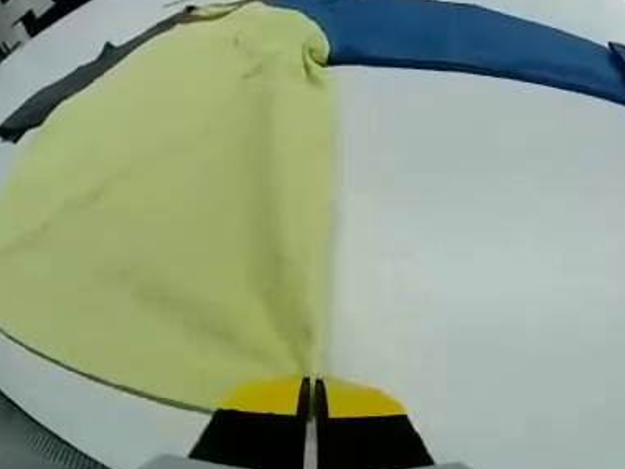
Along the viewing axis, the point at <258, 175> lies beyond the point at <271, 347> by 5cm.
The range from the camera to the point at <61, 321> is 16cm.
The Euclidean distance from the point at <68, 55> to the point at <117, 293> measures 62cm.
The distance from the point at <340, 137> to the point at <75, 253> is 17cm.
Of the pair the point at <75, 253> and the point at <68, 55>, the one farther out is the point at <68, 55>.
